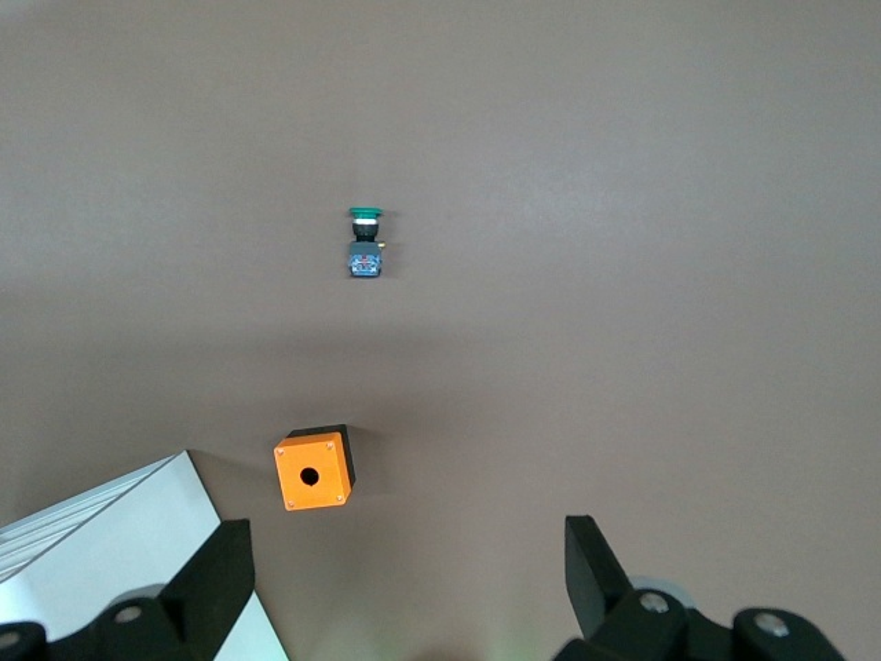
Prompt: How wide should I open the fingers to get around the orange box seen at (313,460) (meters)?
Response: 0.083 meters.

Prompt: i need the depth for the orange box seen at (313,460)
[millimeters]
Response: 612 millimeters.

